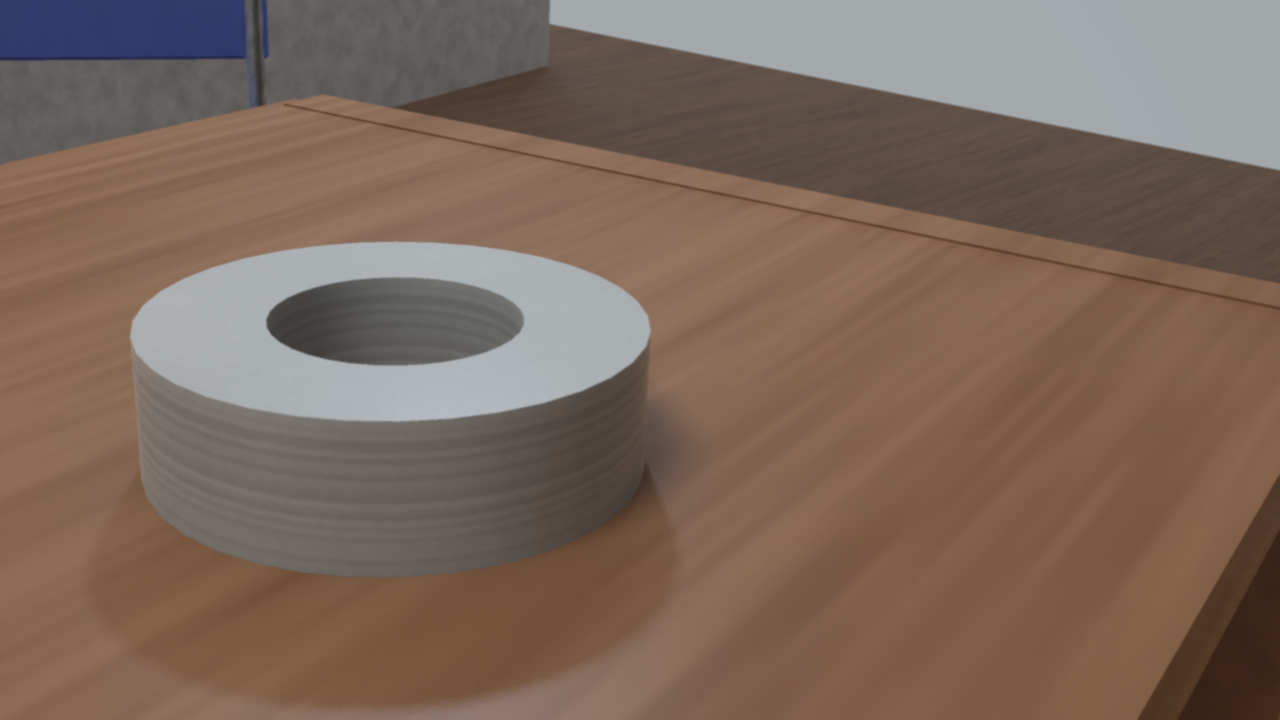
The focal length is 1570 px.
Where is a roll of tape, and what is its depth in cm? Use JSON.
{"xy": [390, 435], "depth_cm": 16.8}
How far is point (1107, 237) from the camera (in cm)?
376.1
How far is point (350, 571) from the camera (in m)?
0.17
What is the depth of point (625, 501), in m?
0.19
